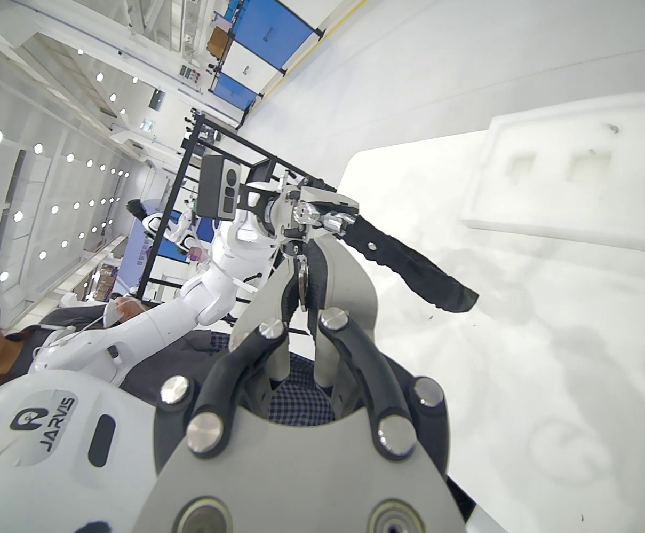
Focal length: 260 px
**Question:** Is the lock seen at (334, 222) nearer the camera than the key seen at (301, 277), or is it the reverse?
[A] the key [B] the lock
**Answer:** [A] the key

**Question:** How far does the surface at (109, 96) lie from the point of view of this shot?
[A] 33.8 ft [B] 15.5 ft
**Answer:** [B] 15.5 ft

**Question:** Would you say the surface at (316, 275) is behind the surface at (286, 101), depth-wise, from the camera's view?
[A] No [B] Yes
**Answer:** [A] No

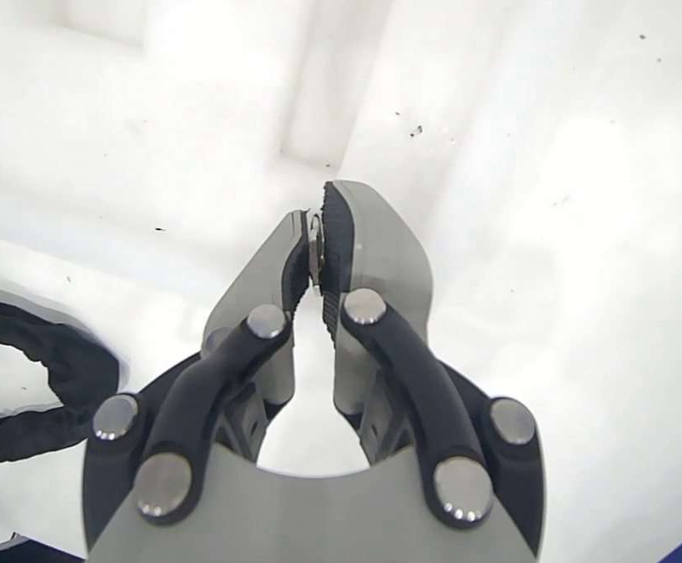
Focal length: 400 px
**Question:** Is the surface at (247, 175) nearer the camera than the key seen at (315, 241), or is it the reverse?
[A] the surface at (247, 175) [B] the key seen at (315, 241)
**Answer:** [B] the key seen at (315, 241)

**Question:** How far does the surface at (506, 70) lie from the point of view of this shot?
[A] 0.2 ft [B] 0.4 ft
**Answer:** [B] 0.4 ft

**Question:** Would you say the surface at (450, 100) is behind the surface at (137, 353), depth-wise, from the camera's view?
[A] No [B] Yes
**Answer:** [A] No

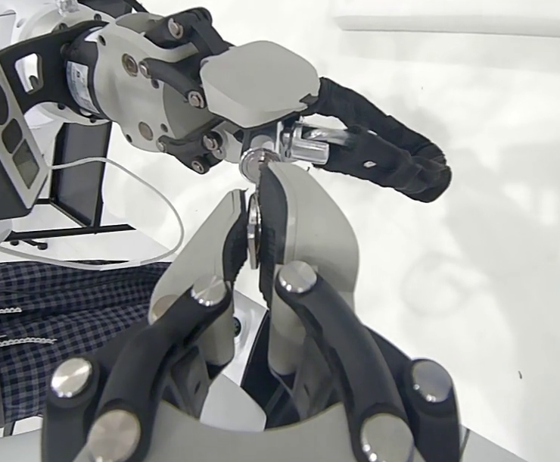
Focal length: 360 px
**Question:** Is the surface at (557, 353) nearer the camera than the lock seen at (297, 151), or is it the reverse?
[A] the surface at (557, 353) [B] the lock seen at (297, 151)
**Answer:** [B] the lock seen at (297, 151)

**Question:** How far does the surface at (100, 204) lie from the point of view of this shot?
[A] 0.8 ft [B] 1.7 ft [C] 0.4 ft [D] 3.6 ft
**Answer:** [D] 3.6 ft

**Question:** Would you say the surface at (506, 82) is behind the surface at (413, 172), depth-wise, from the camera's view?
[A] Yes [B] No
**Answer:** [A] Yes

